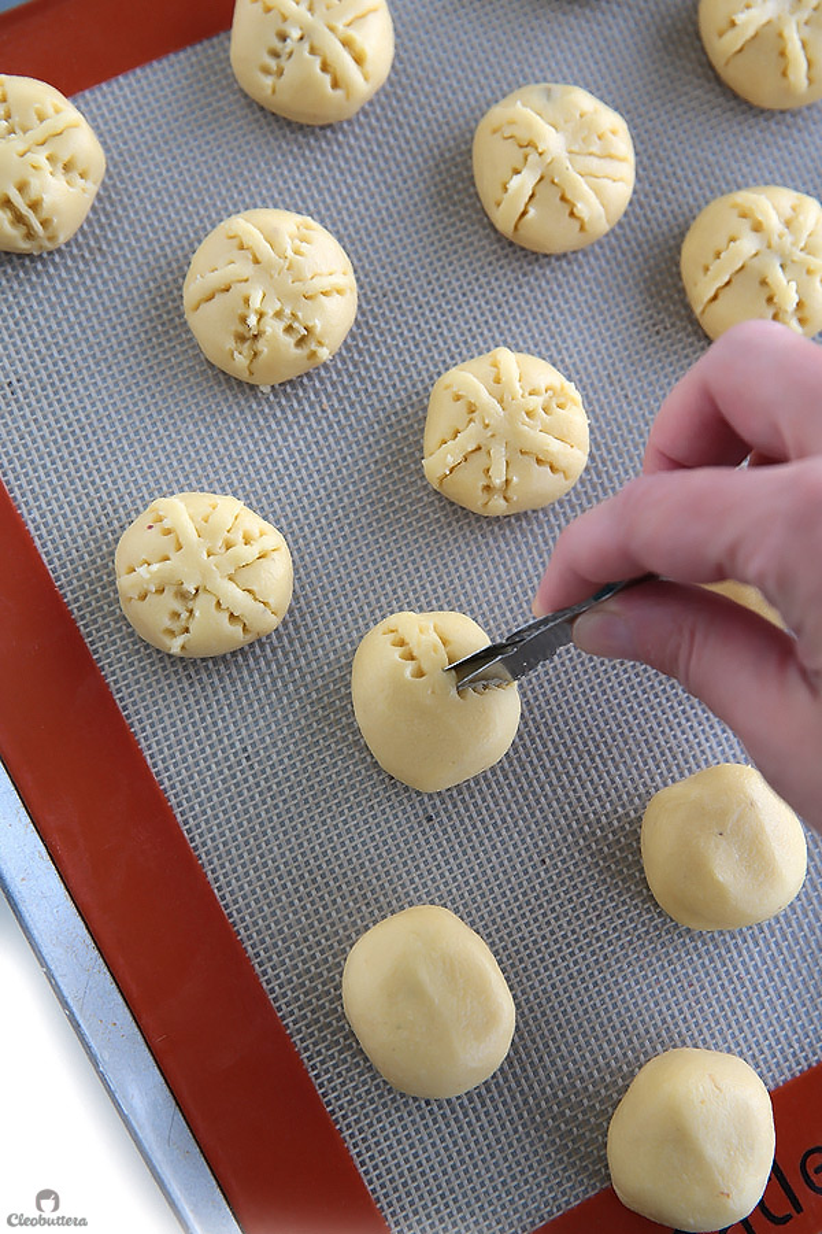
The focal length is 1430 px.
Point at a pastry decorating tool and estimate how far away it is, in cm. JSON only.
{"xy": [529, 643], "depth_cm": 27.0}
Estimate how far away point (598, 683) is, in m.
0.32
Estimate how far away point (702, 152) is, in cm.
34.0
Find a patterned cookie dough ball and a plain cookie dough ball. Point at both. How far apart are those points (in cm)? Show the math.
Patterned cookie dough ball: pixel (428, 701), depth: about 29.7 cm
Plain cookie dough ball: pixel (428, 1002), depth: about 29.0 cm
Difference across the image: about 6.1 cm
Depth difference = 29.7 - 29.0 = 0.7 cm
Straight-line distance = sqrt(difference across the image^2 + depth difference^2) = sqrt(6.1^2 + 0.7^2) = 6.1 cm
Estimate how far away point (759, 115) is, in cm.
34.2
